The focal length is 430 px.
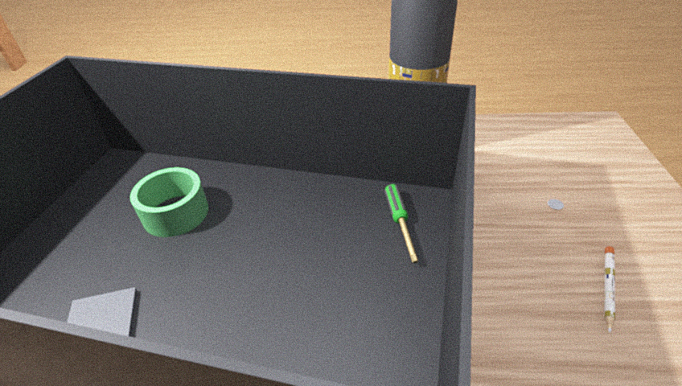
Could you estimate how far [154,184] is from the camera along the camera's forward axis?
2.026 feet

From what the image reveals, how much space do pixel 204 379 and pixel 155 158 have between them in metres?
0.520

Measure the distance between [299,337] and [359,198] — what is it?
0.762 feet

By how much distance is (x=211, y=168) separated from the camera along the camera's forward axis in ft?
2.289

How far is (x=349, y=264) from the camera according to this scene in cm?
53.9

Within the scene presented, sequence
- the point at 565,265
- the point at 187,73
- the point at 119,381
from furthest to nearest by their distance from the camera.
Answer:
the point at 187,73 > the point at 565,265 > the point at 119,381

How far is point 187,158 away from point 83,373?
0.430 m

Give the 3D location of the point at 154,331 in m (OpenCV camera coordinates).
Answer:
(-0.210, 0.156, 0.480)

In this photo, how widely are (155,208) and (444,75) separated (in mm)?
439

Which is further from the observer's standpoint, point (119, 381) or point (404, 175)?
point (404, 175)

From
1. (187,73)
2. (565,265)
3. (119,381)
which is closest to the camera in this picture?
(119,381)

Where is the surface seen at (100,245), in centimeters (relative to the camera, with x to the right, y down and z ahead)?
(-32.7, 7.2, 58.1)

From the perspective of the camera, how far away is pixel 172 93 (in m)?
0.640

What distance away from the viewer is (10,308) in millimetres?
511

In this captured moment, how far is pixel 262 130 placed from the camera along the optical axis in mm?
646

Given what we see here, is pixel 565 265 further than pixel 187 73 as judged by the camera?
No

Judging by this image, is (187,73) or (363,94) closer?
(363,94)

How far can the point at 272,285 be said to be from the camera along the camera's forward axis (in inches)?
20.45

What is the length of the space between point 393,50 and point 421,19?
64 millimetres

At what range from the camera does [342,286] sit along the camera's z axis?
1.687ft

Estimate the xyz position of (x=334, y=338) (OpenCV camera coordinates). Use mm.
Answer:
(-7, 158, 464)

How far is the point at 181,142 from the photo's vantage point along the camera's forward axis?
2.308 ft

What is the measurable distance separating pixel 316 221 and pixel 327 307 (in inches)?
5.52
